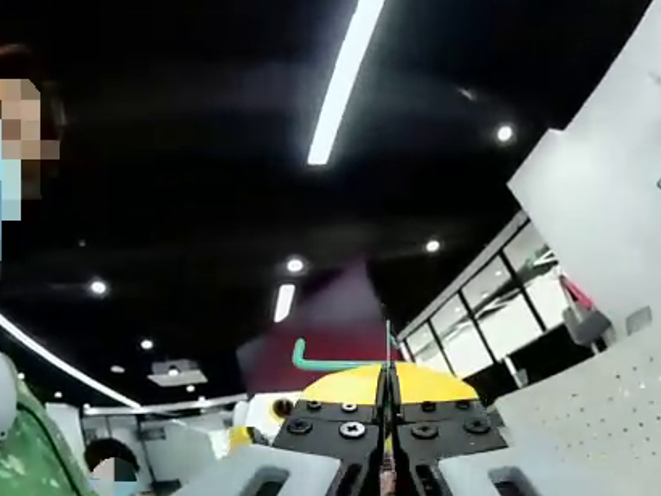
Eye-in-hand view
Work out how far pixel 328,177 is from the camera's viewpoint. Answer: 2.71 metres.
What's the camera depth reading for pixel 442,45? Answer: 1.92 metres.
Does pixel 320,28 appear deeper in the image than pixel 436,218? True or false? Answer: False.
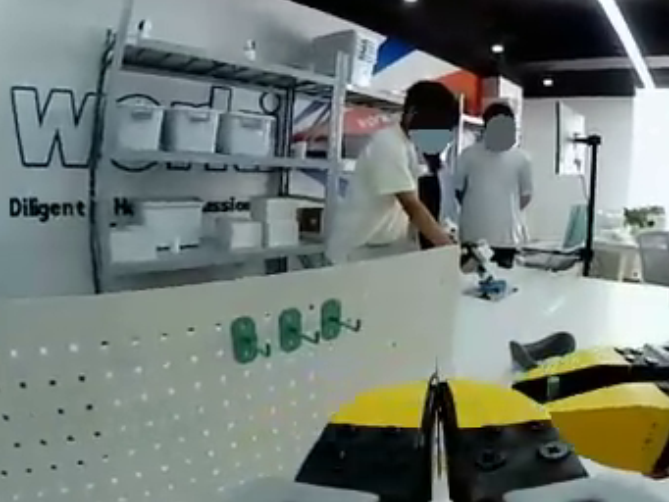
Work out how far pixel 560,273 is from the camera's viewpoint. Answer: 1.87 metres.
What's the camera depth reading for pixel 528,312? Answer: 1.35 metres.
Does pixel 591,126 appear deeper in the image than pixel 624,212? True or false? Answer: True.
